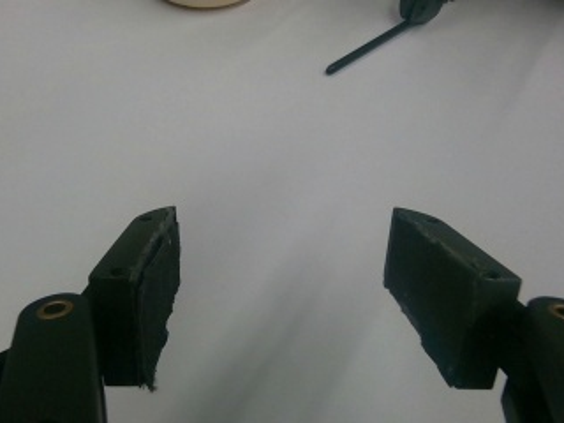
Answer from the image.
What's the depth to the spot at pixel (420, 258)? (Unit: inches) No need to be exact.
Approximately 4 in
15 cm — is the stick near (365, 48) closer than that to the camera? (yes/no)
No
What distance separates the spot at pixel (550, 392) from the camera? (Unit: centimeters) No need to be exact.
Approximately 6 cm
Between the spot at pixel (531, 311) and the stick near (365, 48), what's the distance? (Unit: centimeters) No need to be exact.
Approximately 24 cm
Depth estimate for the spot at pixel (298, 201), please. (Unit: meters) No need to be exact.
Approximately 0.21 m
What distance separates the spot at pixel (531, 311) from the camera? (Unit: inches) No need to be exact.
Approximately 3 in
